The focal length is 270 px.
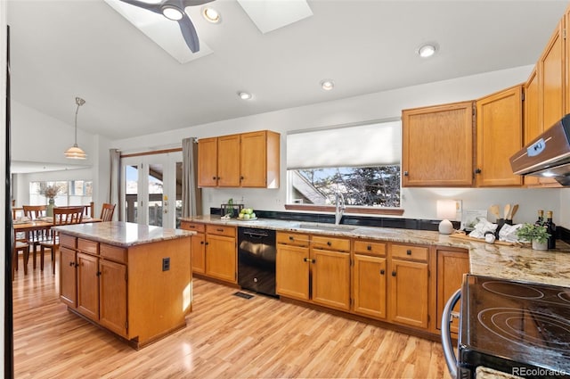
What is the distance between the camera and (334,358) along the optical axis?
2.16 meters

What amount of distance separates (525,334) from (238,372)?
183cm

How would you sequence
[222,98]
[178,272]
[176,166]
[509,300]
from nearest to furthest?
[509,300] < [178,272] < [222,98] < [176,166]

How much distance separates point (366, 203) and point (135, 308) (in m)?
2.69

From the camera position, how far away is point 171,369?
202 centimetres

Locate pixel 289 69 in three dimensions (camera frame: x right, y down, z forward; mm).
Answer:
(56, -1376, 3113)

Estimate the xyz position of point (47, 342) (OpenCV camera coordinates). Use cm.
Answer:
(-204, 132, 234)

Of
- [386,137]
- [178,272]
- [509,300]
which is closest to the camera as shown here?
[509,300]

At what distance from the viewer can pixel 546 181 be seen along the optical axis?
1.73 meters

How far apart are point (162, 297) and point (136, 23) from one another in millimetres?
2803

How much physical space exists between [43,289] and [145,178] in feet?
9.47

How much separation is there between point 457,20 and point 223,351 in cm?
330

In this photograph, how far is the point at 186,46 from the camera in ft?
10.2

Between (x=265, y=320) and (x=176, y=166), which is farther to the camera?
(x=176, y=166)

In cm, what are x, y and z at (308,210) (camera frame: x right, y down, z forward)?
(33, 30, 381)

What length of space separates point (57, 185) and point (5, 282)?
389 inches

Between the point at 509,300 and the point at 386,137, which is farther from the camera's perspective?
the point at 386,137

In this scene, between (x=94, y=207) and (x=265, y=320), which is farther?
(x=94, y=207)

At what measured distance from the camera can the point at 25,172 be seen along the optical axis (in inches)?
363

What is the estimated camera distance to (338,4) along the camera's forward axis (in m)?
2.24

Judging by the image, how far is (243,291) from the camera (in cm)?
356

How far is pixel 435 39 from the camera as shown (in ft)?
7.88

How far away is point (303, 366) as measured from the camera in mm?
2068
